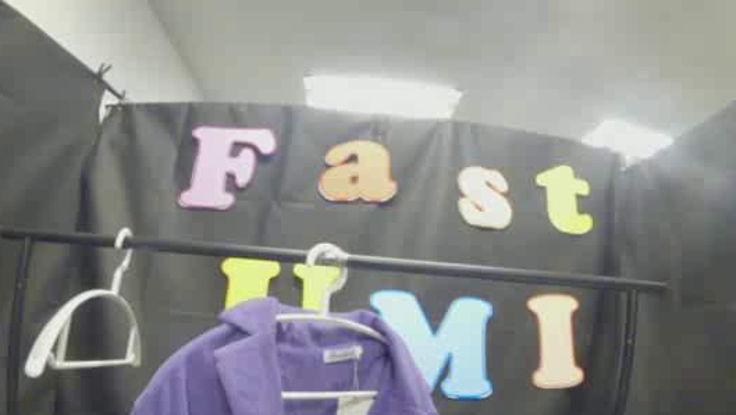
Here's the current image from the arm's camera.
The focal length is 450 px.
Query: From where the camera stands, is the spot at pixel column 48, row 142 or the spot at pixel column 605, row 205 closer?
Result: The spot at pixel column 48, row 142 is the nearer one.
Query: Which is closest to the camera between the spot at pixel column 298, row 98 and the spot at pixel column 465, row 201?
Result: The spot at pixel column 465, row 201 is the nearer one.
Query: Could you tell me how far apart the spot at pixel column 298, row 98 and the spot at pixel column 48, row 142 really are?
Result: approx 7.4 ft
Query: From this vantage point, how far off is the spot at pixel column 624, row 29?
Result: Close to 6.8 ft.
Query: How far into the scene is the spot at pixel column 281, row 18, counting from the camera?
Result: 7.9 ft, roughly.
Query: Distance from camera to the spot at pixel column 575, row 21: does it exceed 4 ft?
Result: yep
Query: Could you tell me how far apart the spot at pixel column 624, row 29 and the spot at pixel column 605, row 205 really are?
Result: About 4.7 ft apart.
